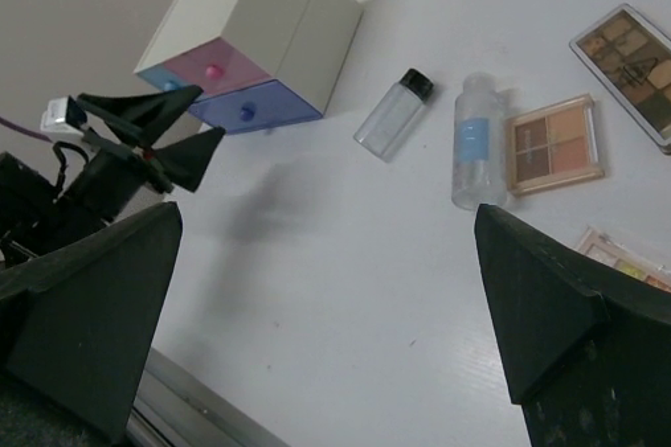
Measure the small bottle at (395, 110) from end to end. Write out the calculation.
Actual size ≈ 8.9 cm
Endpoints: (369, 151), (420, 74)
Size in the image = √((420 - 369)² + (151 - 74)²) = 92 px
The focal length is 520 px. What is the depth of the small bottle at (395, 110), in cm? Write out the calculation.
Distance from the camera = focal length · actual size / size in the image = 520 · 8.9 / 92 = 50.3 cm
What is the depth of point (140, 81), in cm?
87.0
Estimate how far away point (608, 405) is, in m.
0.072
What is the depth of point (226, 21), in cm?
54.8
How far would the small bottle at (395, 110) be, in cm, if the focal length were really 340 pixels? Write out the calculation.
Distance from the camera = focal length · actual size / size in the image = 340 · 8.9 / 92 = 32.9 cm
